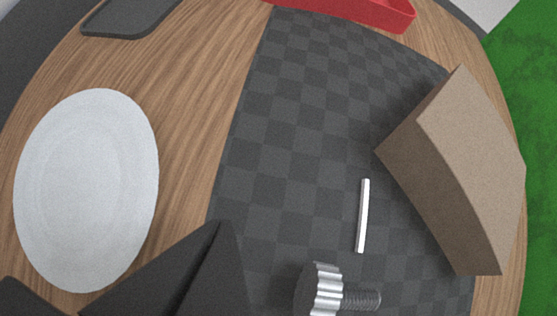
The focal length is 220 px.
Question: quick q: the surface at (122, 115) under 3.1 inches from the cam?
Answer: Nope.

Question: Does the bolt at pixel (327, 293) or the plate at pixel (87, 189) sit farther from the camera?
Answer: The plate.

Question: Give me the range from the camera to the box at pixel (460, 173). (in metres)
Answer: 0.144 metres.

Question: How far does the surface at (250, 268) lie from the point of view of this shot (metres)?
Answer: 0.157 metres.

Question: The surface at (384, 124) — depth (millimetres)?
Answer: 229 millimetres.

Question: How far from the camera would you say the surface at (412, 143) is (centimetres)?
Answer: 16.6 centimetres.

